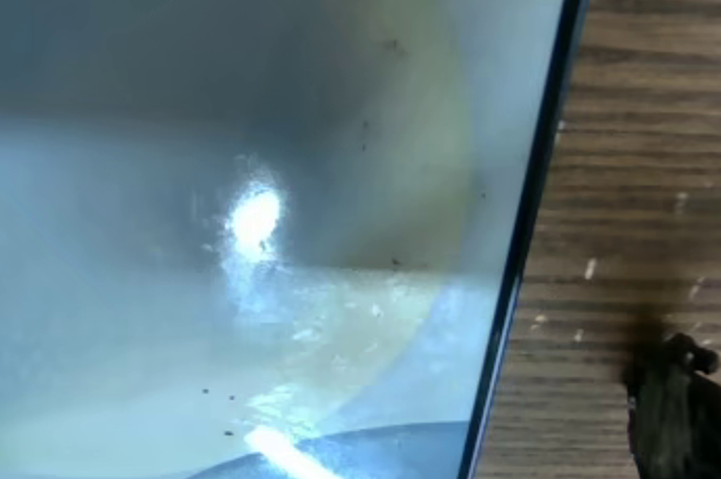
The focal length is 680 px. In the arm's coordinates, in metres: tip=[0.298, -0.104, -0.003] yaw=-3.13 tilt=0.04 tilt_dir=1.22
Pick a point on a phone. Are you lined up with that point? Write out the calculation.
Phone: pixel (199, 3)
Going straight down, the gripper lands at: (255, 400)
Gap right in the picture ≈ -0.006 m
Gap up in the picture ≈ 0.056 m
Picture right, in the arm's axes = (cos(yaw), sin(yaw)) = (cos(-3.13), sin(-3.13)) = (-1.000, -0.012)
Picture up, in the arm's axes = (-sin(yaw), cos(yaw)) = (0.012, -1.000)
Move = gap right × picture right + gap up × picture up = -0.006 × (-1.000, -0.012) + 0.056 × (0.012, -1.000) = (0.007, -0.056) m
Goal = tip + move = (0.298, -0.104) + (0.007, -0.056) = (0.305, -0.160) m
Length of the move = √(0.007² + (-0.056)²) = 0.056 m
Lined up (within 0.02 m)? 0.056 ≥ 0.02, so no
